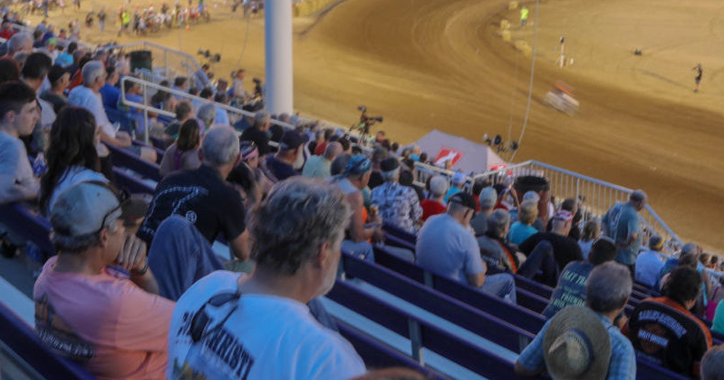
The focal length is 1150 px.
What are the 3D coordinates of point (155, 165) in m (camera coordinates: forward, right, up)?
(9.07, -1.64, 0.20)

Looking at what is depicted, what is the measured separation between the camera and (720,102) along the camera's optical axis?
1359 inches

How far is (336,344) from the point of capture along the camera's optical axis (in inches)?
112

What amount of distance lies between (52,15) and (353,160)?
1427 inches

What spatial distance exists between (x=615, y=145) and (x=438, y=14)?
19.1 m

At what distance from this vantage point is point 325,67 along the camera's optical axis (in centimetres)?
3812

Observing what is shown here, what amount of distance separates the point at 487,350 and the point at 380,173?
620 cm

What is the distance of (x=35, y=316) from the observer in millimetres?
4171

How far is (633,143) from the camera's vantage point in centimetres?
3017

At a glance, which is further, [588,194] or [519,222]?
[588,194]

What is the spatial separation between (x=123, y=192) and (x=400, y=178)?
23.0 ft

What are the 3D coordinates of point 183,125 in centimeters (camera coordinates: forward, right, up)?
(720, -113, 41)

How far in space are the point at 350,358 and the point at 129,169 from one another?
6406mm

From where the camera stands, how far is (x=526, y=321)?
7.41 meters

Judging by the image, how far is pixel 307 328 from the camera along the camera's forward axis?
2.85 m

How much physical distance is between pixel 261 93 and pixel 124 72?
16382 millimetres

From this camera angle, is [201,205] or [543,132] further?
[543,132]

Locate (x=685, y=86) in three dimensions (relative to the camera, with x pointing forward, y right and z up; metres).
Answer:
(36.36, 10.26, 3.28)

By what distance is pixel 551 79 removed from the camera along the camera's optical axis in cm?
3713

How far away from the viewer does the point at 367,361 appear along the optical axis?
504cm

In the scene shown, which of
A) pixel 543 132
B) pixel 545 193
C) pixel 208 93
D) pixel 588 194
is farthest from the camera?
pixel 543 132

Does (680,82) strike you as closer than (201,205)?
No

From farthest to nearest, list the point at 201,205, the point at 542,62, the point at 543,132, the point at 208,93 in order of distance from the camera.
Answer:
the point at 542,62
the point at 543,132
the point at 208,93
the point at 201,205
